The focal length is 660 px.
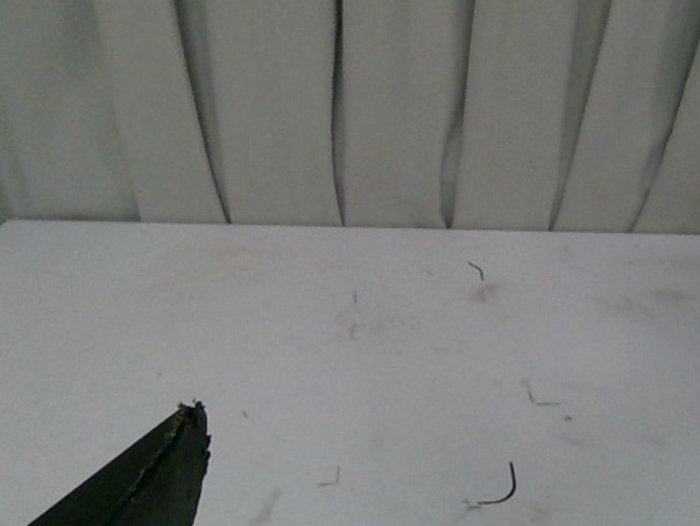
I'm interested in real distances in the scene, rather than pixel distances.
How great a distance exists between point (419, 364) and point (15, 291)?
1.226ft

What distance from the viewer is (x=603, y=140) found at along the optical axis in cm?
62.1

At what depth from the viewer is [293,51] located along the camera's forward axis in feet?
1.939

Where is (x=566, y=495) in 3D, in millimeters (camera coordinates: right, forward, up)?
(135, 395, -145)

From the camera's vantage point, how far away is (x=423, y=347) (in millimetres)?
530

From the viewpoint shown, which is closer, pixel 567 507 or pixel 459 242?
pixel 567 507

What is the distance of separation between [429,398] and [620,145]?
332 millimetres

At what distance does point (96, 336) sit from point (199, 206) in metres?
0.196

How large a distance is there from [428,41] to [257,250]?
261 mm

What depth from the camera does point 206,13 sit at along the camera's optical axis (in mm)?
580

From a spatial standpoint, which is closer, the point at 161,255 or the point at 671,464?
the point at 671,464

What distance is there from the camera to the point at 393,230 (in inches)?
27.65

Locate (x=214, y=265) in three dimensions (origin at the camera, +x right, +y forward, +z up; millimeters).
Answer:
(-129, 646, -3)

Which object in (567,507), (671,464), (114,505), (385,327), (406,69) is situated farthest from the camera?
(406,69)

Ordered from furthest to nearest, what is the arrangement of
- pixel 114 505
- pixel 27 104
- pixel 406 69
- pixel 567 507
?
pixel 27 104
pixel 406 69
pixel 567 507
pixel 114 505

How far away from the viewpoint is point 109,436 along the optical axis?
45.5cm

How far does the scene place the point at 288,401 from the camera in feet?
1.569

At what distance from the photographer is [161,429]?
3.63 inches

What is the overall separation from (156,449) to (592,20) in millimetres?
584

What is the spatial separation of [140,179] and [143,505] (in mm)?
639

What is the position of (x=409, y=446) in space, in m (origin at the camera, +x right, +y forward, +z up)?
(0.041, 0.436, -0.123)

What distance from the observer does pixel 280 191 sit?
0.685m

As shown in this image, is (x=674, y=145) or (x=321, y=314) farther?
(x=674, y=145)
